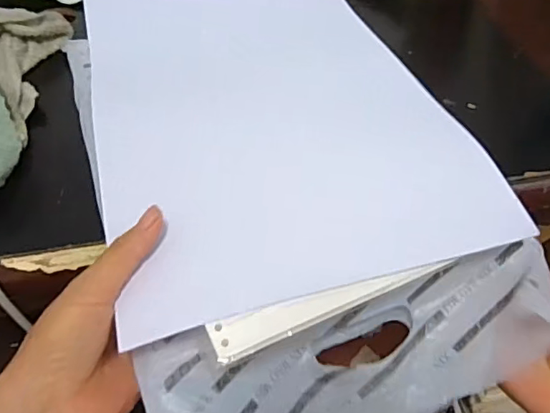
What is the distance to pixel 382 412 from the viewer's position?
332 millimetres

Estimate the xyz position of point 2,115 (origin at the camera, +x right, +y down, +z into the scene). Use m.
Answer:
(-0.220, -0.074, 0.439)

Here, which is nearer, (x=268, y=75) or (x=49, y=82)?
(x=268, y=75)

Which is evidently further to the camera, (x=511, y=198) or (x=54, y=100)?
(x=54, y=100)

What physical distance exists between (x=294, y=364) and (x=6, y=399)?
15.7 centimetres

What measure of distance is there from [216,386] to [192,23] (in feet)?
1.122

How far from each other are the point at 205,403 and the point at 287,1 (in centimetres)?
40.5

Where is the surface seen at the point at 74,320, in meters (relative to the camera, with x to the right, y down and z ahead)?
(-0.105, 0.059, 0.290)

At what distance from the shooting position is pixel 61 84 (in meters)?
0.533

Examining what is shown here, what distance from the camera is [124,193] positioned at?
35.8 centimetres

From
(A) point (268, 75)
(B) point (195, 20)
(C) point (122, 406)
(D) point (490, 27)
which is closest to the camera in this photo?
(C) point (122, 406)

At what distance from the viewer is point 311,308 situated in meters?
0.307

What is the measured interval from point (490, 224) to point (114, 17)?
1.249 ft

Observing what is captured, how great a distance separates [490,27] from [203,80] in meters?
0.511

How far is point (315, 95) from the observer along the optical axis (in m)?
0.446

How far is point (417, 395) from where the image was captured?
331 mm

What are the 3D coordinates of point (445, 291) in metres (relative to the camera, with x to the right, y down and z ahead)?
(0.114, 0.056, 0.355)

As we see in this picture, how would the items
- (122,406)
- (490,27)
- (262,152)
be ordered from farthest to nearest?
(490,27) → (262,152) → (122,406)

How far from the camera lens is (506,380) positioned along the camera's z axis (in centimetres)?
34.0

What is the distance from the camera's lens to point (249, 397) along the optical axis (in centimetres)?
32.0

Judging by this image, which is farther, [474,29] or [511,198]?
[474,29]

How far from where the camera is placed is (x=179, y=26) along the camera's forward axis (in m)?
0.503

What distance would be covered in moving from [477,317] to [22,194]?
346mm
